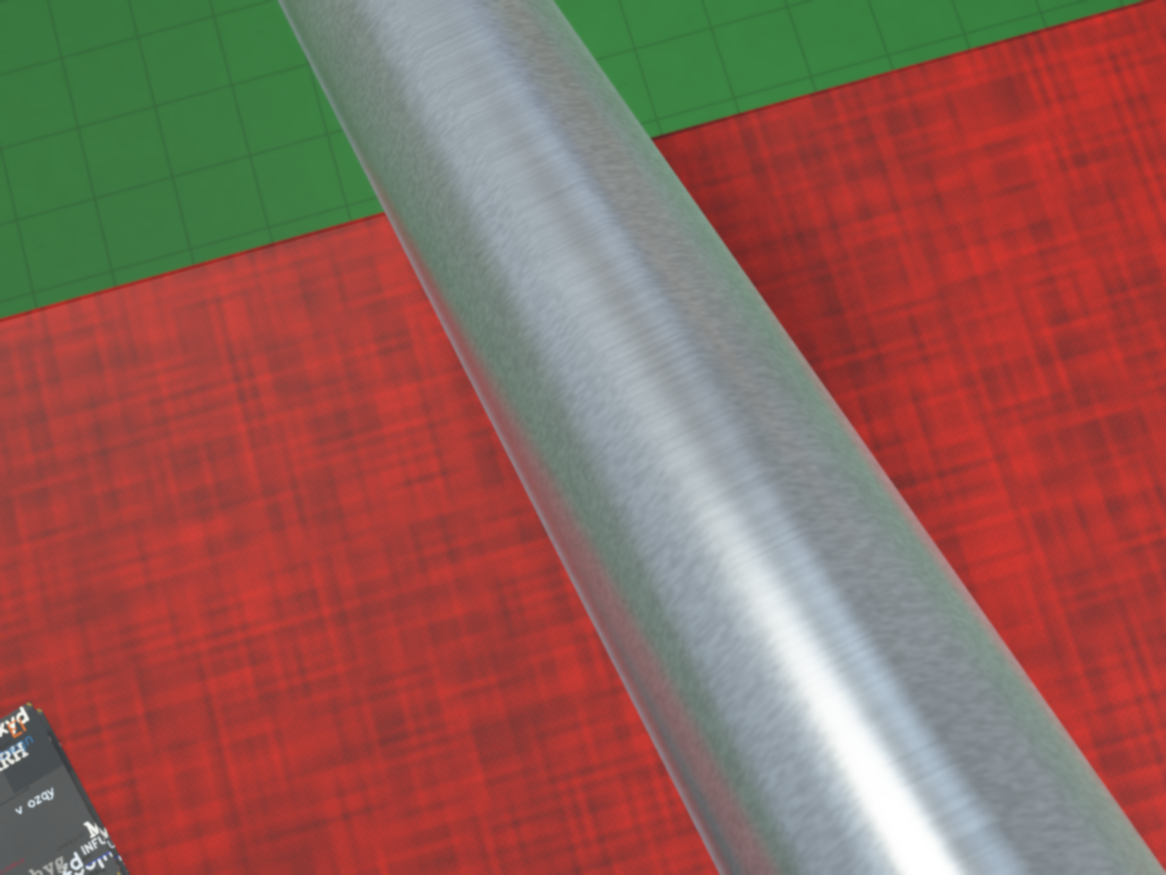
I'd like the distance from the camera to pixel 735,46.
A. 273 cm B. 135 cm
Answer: B
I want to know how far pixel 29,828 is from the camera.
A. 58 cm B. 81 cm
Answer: A
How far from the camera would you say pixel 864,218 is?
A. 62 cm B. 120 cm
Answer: A
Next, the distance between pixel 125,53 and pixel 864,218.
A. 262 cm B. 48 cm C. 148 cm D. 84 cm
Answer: D
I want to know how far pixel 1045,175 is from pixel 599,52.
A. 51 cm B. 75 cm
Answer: B
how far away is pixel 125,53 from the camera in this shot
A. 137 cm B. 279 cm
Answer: A
